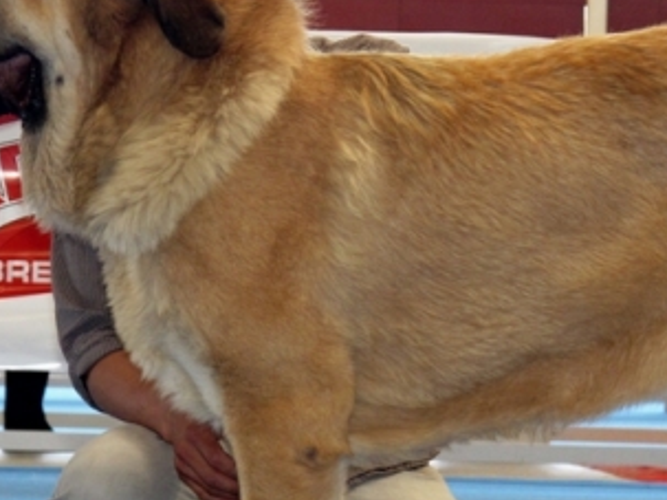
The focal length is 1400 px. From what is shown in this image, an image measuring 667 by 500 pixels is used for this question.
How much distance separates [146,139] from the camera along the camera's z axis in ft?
8.52

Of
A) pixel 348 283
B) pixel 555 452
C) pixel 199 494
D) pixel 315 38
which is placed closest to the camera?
pixel 348 283

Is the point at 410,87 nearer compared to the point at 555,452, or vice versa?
the point at 410,87

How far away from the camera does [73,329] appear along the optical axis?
325 centimetres

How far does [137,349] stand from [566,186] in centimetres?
84

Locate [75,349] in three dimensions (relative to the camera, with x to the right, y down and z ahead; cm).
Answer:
(-58, 22, 321)

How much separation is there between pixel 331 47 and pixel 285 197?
3.90ft

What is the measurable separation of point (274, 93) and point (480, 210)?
0.44 metres

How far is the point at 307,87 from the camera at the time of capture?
264 centimetres

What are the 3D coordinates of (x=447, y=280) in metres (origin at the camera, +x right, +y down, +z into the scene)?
(0.21, 0.06, 2.55)

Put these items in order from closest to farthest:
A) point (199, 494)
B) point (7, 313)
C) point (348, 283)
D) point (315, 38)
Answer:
point (348, 283)
point (199, 494)
point (315, 38)
point (7, 313)

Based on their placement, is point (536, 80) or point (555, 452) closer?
point (536, 80)

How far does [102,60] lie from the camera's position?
264 cm

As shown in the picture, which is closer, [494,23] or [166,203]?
[166,203]

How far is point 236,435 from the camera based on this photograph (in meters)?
2.46

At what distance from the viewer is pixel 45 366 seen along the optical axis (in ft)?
16.3

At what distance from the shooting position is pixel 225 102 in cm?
258

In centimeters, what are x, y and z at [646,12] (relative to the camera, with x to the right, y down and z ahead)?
(222, -170, 981)

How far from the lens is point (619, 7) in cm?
980

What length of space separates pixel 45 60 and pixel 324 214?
61cm

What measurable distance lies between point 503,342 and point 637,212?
344 mm

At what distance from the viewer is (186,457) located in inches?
116

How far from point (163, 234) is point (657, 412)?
9118 mm
